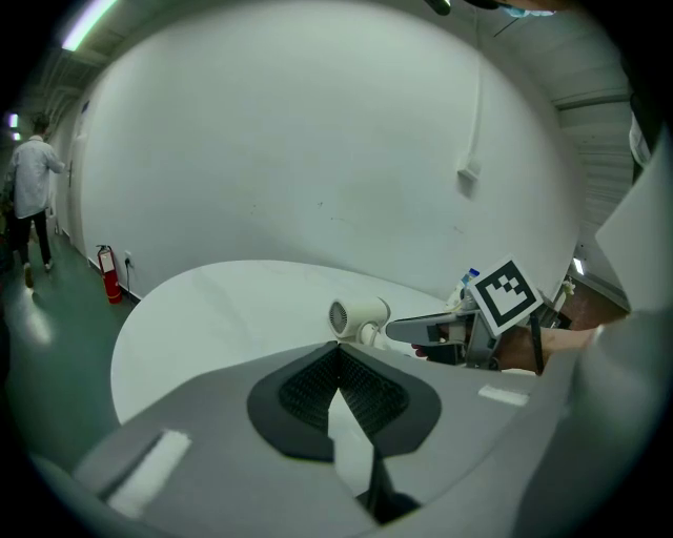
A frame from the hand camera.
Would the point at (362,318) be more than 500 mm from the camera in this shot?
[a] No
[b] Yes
[a]
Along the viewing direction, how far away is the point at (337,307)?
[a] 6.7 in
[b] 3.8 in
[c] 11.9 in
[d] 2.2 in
[c]
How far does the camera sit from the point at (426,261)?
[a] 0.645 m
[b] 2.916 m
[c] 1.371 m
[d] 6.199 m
[a]
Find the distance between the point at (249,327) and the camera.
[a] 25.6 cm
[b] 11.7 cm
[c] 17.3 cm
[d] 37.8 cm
[a]
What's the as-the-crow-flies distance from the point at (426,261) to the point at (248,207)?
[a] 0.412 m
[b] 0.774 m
[b]
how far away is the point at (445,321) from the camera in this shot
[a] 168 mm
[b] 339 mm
[a]
